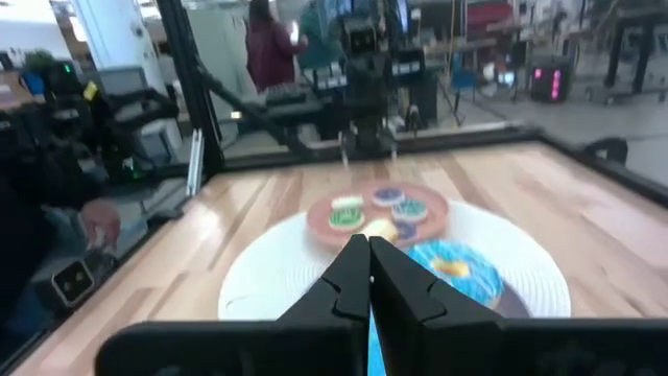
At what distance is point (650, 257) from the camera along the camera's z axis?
347 mm

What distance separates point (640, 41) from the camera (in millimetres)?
3111

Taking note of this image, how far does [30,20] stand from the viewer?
2731mm

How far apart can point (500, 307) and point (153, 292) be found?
1.214ft

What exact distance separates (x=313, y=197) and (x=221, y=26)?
2292 mm

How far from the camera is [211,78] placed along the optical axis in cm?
70.5

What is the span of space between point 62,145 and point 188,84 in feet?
0.82

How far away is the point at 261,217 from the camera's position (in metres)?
0.55

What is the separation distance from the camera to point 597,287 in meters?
0.32

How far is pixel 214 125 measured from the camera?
748 mm

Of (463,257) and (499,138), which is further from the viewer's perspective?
(499,138)

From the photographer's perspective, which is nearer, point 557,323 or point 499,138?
point 557,323

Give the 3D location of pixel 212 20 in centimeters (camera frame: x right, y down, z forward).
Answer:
(-85.6, -119.1, 236.4)

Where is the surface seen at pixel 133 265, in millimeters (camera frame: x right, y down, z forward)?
(-274, 103, 459)

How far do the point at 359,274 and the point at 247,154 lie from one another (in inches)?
30.98

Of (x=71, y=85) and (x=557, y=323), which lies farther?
(x=71, y=85)

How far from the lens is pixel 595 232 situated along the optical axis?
1.300 ft

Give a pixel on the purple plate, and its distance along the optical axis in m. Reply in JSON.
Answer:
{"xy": [513, 304], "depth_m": 0.282}
